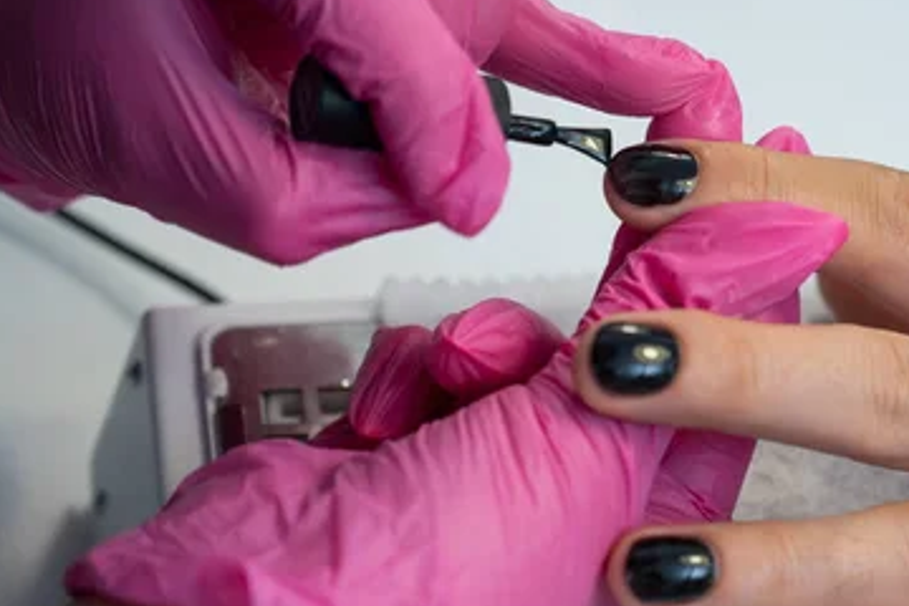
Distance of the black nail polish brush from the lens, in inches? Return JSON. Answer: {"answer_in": 12.5}
